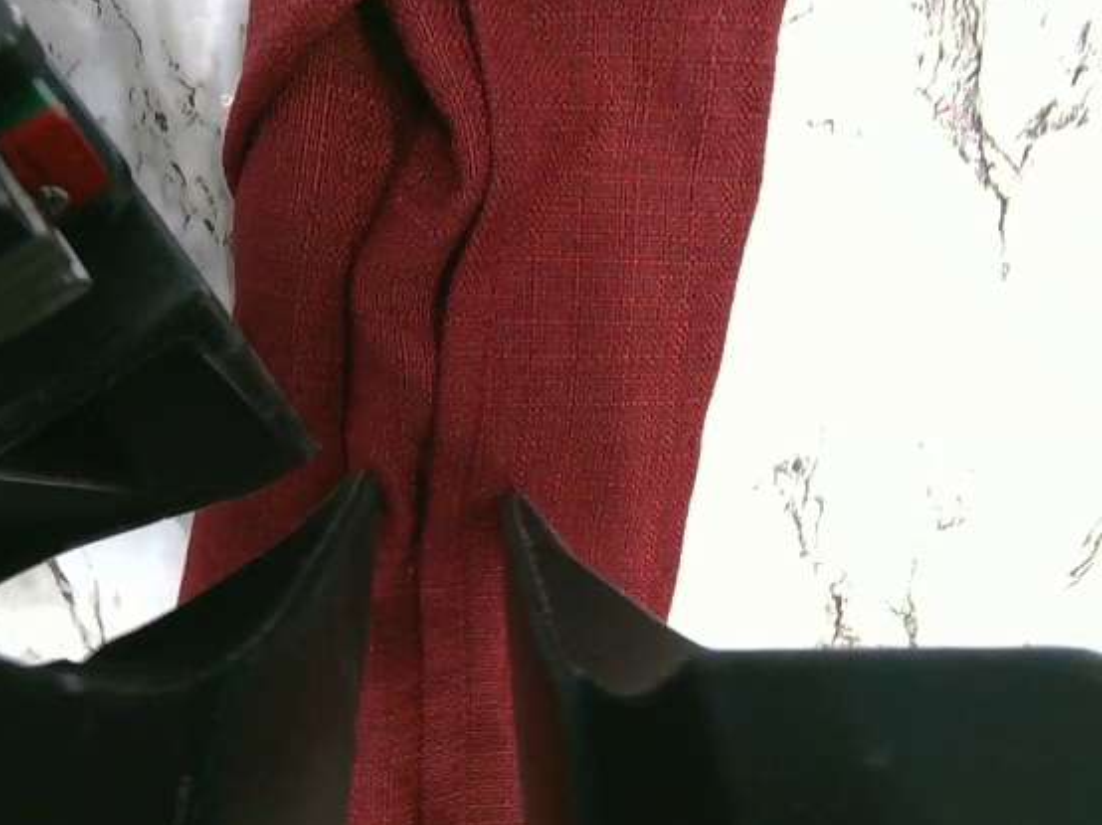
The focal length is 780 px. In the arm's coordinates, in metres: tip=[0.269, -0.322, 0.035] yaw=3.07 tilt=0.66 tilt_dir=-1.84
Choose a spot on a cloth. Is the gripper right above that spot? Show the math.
Cloth: at (498, 128)
Spot straight below the gripper: (437, 513)
Gap right in the image ≈ 0.010 m
Gap up in the image ≈ 0.069 m
Image right, in the arm's axes = (cos(yaw), sin(yaw)) = (cos(3.07), sin(3.07)) = (-0.997, 0.072)
Image up, in the arm's axes = (-sin(yaw), cos(yaw)) = (-0.072, -0.997)
Move = gap right · image right + gap up · image up = 0.010 · (-0.997, 0.072) + 0.069 · (-0.072, -0.997) = (-0.015, -0.068) m
New position = tip + move = (0.269, -0.322) + (-0.015, -0.068) = (0.254, -0.390) m
Length of the move = √((-0.015)² + (-0.068)²) = 0.070 m
Lined up (within 0.02 m)? 0.070 ≥ 0.02, so no
